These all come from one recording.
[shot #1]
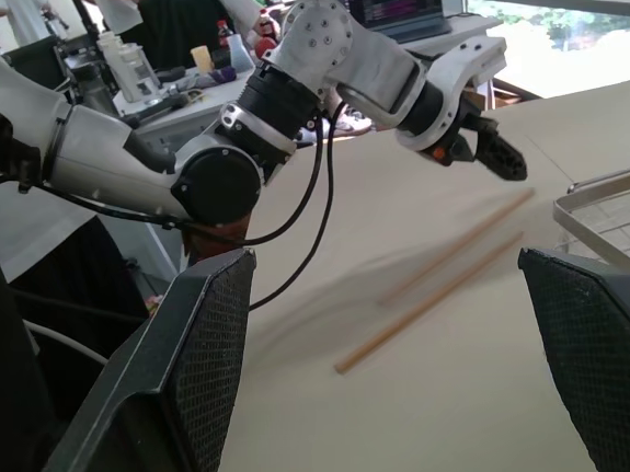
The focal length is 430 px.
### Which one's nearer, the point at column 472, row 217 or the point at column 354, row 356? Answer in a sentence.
Of the two, the point at column 472, row 217 and the point at column 354, row 356, the one nearest the camera is the point at column 354, row 356.

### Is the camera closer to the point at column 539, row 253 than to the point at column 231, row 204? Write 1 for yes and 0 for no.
1

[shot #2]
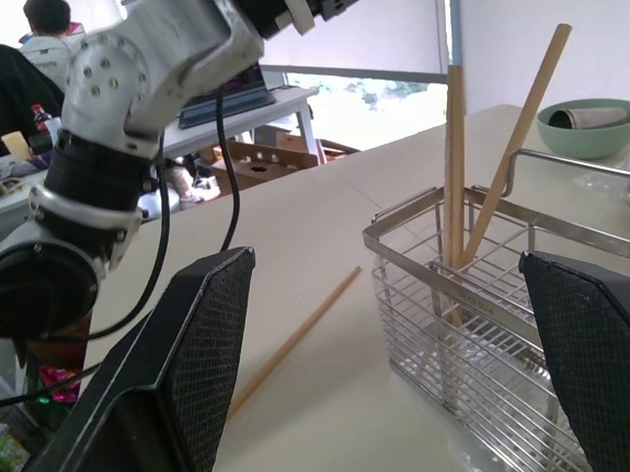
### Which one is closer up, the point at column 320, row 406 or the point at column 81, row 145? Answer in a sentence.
The point at column 320, row 406 and the point at column 81, row 145 differ in depth, and the closer of them is the point at column 81, row 145.

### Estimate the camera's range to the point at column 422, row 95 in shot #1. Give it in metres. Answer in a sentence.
The range from the camera to the point at column 422, row 95 in shot #1 is 0.363 metres.

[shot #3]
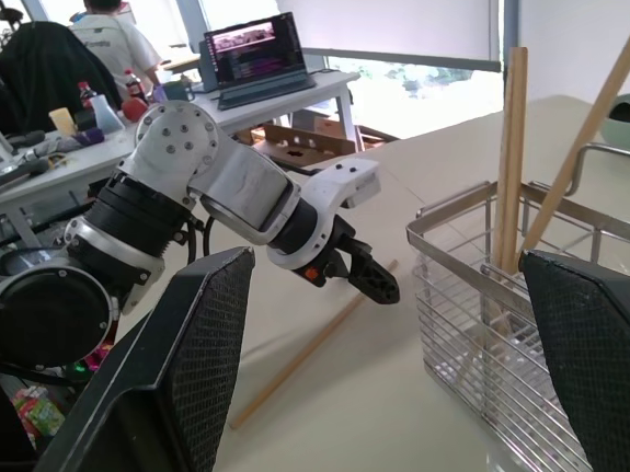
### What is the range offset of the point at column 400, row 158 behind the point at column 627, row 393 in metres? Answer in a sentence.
The range offset of the point at column 400, row 158 beyond the point at column 627, row 393 is 0.658 metres.

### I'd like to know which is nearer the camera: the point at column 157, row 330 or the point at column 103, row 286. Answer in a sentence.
Out of the point at column 157, row 330 and the point at column 103, row 286, closest to the camera is the point at column 157, row 330.

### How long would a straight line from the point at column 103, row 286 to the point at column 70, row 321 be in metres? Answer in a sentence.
Going straight from the point at column 103, row 286 to the point at column 70, row 321 covers 0.028 metres.

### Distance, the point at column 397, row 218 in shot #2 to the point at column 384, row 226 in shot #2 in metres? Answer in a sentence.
Taking depth into account, the point at column 397, row 218 in shot #2 and the point at column 384, row 226 in shot #2 are 0.012 metres apart.

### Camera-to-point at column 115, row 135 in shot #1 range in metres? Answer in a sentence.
The distance between the camera and the point at column 115, row 135 in shot #1 comes out to 0.302 metres.

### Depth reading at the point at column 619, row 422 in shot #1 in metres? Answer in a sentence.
The point at column 619, row 422 in shot #1 appears at a camera distance of 0.066 metres.

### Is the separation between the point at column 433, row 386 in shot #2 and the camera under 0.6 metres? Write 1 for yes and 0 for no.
1

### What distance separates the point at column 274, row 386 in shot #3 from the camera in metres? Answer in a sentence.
The distance between the lens and the point at column 274, row 386 in shot #3 is 0.360 metres.

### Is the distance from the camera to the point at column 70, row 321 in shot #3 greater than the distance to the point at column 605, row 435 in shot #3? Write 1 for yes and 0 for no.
1

